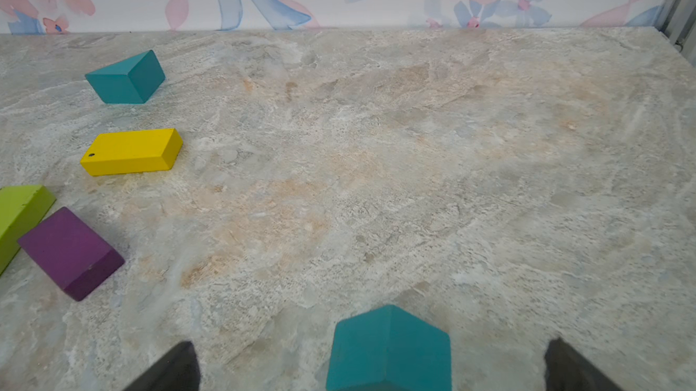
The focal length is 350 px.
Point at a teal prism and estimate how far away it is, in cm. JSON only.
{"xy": [388, 356], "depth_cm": 14.6}
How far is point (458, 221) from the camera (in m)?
0.222
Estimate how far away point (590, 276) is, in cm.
19.3
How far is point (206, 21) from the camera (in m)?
0.454
